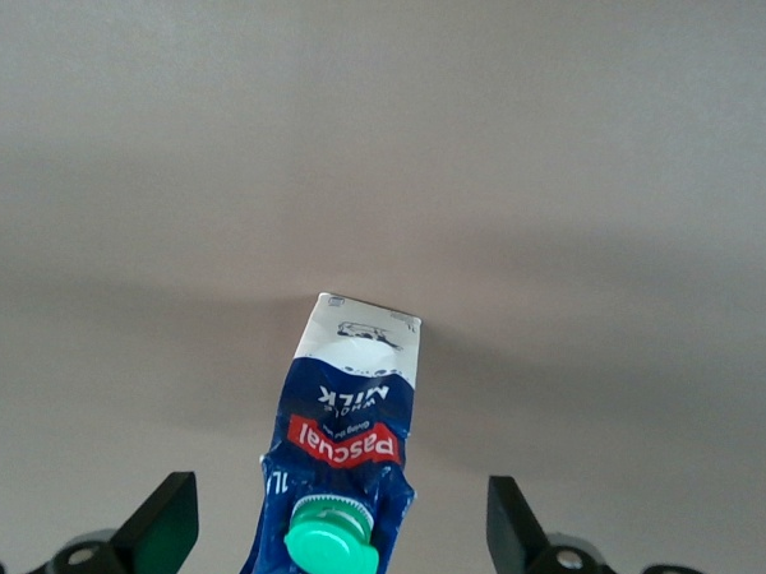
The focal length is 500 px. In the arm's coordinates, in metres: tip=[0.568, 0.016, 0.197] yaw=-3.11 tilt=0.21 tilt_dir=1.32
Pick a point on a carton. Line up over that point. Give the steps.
Carton: at (346, 421)
Going straight down, the gripper lands at: (370, 352)
Offset right in the image: about -0.006 m
Offset up in the image: about -0.009 m
Image right, in the arm's axes = (cos(yaw), sin(yaw)) = (cos(-3.11), sin(-3.11)) = (-1.000, -0.032)
Image up, in the arm's axes = (-sin(yaw), cos(yaw)) = (0.032, -1.000)
Move = offset right * image right + offset up * image up = -0.006 * (-1.000, -0.032) + (-0.009) * (0.032, -1.000) = (0.006, 0.009) m
Target = tip + move = (0.568, 0.016) + (0.006, 0.009) = (0.574, 0.025) m
Length of the move = sqrt(0.006^2 + 0.009^2) = 0.011 m
Already lined up (within 0.02 m)? 0.011 < 0.02, so yes
